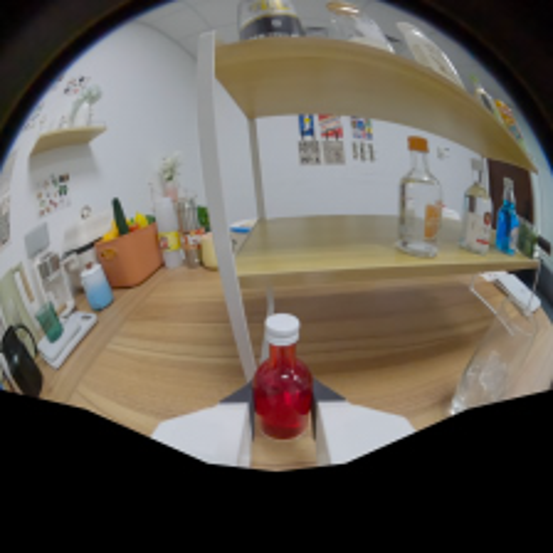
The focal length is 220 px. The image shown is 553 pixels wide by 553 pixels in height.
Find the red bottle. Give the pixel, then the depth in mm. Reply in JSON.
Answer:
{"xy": [282, 386], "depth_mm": 99}

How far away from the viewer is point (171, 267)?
609mm

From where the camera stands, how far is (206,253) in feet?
1.801

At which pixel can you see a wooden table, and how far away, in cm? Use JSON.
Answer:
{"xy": [161, 359], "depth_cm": 27.4}

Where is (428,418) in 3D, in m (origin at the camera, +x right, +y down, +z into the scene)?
(0.164, 0.152, 0.147)

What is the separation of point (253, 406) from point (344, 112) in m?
0.340

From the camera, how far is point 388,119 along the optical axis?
0.220 metres

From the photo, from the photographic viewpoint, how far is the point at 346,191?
1770 millimetres

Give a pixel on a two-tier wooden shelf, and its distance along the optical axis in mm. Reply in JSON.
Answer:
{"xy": [371, 253], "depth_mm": 156}

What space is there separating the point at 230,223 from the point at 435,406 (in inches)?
78.74

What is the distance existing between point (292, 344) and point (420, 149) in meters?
0.166

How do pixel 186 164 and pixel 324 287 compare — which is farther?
pixel 186 164

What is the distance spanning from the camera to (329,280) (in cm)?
13.8

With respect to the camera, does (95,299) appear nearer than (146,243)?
Yes

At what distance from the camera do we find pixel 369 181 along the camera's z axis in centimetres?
171.3

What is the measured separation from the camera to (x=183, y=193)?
124.5 cm

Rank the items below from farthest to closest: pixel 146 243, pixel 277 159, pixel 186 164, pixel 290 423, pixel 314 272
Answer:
pixel 277 159, pixel 186 164, pixel 146 243, pixel 314 272, pixel 290 423

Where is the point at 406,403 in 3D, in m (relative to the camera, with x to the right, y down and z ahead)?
(0.144, 0.140, 0.177)

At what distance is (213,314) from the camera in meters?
0.377

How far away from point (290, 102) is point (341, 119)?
73.08 inches
